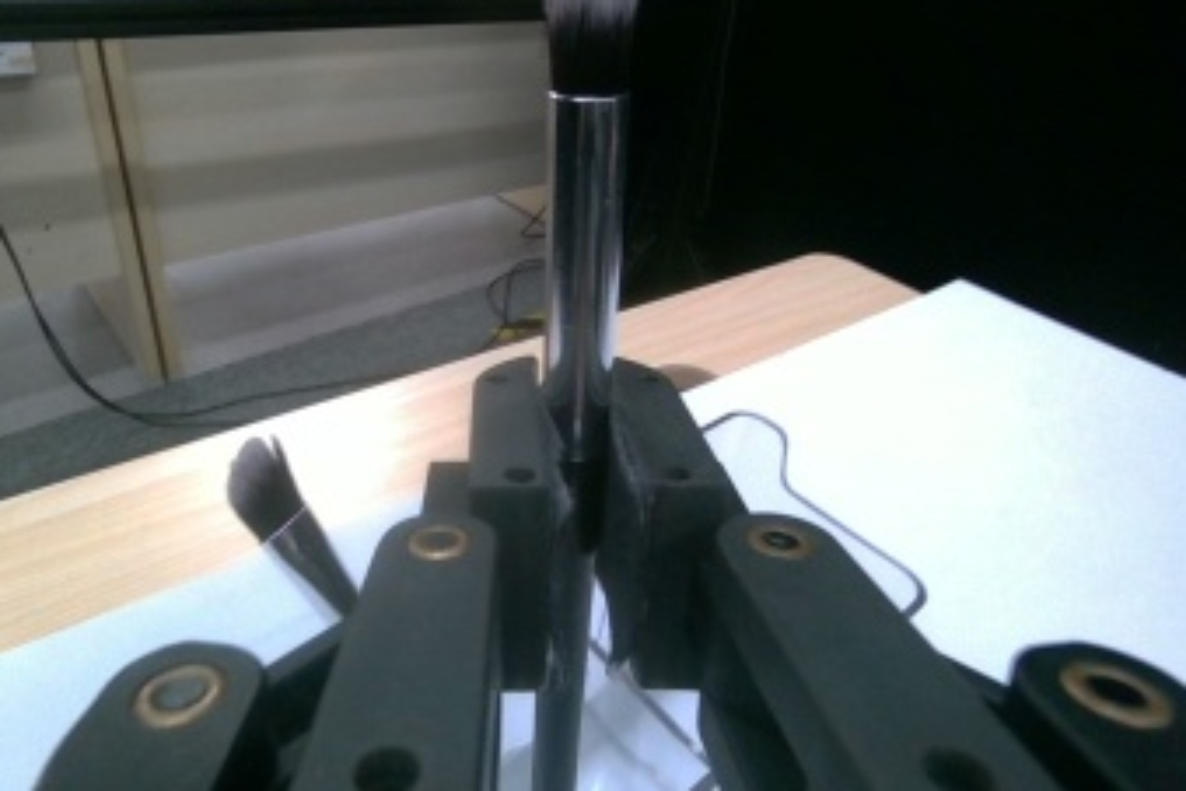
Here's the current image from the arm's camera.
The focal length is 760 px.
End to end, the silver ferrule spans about 4.1 cm.
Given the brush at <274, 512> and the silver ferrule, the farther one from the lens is the brush.
